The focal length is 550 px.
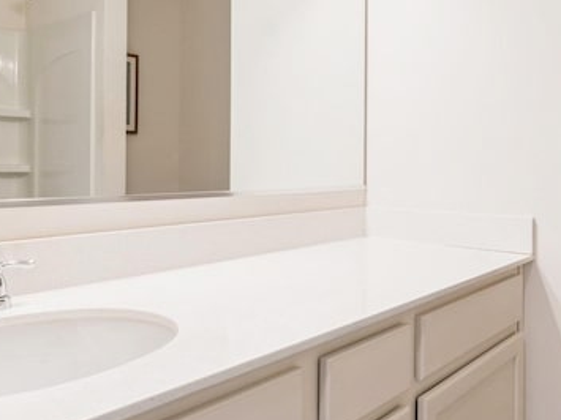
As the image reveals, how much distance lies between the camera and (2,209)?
41.3 inches

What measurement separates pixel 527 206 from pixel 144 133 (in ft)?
3.30

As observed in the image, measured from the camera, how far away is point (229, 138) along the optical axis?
147 centimetres

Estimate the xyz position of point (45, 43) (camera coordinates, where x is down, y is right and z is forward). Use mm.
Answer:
(-329, -459, 1103)

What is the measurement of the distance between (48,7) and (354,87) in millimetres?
984

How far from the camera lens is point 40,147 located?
43.7 inches

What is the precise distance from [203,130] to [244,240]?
1.00ft

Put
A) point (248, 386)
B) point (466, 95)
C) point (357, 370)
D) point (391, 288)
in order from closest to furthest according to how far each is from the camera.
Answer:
point (248, 386), point (357, 370), point (391, 288), point (466, 95)

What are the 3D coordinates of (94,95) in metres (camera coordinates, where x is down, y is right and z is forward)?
(-0.25, -0.39, 1.19)

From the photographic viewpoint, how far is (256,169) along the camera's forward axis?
1.54 meters

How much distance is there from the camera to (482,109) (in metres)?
1.50

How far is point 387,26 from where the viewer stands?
1.72m

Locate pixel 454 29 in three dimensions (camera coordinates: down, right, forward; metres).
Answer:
(-0.53, 0.51, 1.55)

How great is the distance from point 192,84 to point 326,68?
1.81 ft

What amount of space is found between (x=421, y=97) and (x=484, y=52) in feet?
0.77

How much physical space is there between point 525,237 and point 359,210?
55cm

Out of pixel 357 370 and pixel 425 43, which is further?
pixel 425 43

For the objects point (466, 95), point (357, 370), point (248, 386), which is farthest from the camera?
point (466, 95)

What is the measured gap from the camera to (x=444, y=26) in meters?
1.57

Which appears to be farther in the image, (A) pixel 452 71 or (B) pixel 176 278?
(A) pixel 452 71

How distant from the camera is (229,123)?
1.47 meters

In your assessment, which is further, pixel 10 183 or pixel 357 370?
pixel 10 183

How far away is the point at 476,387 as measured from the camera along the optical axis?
48.0 inches
